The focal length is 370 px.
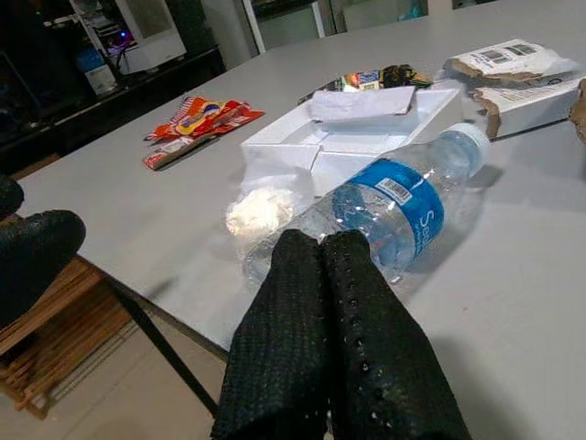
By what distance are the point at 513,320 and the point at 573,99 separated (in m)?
0.184

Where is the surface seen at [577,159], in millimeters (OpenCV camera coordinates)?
(171, -35, 218)

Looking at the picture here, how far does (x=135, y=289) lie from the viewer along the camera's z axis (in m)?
0.254

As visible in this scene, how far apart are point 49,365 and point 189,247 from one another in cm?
126.5

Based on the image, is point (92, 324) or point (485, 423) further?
point (92, 324)

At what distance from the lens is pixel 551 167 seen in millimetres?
219

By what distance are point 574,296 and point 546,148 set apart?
4.95 inches

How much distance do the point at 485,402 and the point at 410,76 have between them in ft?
1.007

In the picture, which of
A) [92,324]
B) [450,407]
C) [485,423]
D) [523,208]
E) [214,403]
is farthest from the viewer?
[92,324]

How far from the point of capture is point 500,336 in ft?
0.476

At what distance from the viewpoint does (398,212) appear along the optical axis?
0.533ft

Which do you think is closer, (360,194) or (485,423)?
(485,423)

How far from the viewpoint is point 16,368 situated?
1.209m

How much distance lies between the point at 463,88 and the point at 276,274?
294 millimetres

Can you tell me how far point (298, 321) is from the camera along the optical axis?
2.45 inches

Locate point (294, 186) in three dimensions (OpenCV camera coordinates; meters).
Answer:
(0.002, -0.019, 0.225)

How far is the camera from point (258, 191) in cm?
22.9

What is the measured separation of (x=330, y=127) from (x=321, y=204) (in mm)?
184

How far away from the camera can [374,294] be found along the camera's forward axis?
0.225ft

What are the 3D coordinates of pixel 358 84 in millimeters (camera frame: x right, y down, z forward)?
(69, -133, 371)

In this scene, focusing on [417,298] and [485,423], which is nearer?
[485,423]

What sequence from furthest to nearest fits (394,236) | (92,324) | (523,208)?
1. (92,324)
2. (523,208)
3. (394,236)

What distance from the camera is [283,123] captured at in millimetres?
342
